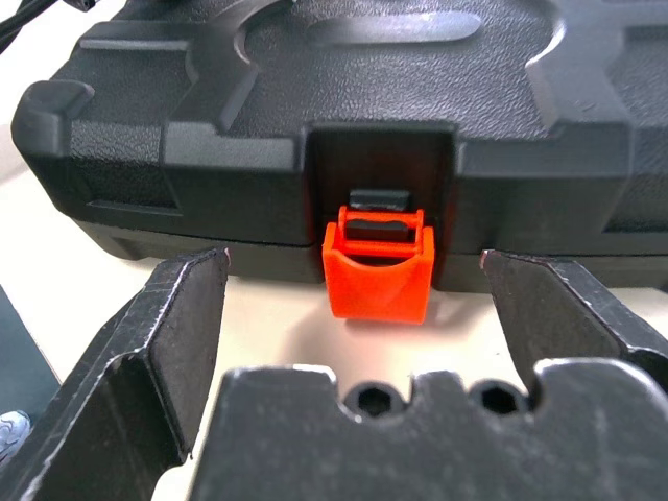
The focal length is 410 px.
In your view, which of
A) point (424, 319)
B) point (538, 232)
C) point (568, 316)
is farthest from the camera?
point (424, 319)

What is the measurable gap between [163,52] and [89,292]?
88 millimetres

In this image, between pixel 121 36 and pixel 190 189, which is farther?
pixel 121 36

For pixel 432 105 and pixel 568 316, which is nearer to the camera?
pixel 568 316

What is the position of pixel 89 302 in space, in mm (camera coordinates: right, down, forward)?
(-84, 20, 145)

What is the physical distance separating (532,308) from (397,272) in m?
0.035

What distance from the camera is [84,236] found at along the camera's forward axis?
0.170 m

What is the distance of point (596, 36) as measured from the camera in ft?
0.378

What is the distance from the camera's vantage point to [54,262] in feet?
0.528

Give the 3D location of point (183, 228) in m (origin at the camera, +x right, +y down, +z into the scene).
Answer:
(-0.043, -0.006, 0.124)

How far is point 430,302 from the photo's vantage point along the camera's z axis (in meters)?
0.137

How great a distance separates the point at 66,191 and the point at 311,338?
0.088 meters

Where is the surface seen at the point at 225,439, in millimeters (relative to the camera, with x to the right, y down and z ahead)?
(-11, 20, 43)

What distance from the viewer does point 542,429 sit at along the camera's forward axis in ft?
0.143

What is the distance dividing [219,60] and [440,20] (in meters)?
0.072

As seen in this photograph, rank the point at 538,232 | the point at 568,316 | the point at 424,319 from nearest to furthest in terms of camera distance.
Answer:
1. the point at 568,316
2. the point at 538,232
3. the point at 424,319

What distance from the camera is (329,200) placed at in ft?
0.386

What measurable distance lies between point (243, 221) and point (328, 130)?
3.6 cm

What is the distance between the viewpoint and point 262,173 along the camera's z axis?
104 mm

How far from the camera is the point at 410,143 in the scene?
0.101 meters

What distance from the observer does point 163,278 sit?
0.245 feet

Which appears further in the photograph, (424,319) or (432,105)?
(424,319)

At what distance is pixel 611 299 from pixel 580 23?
0.310ft
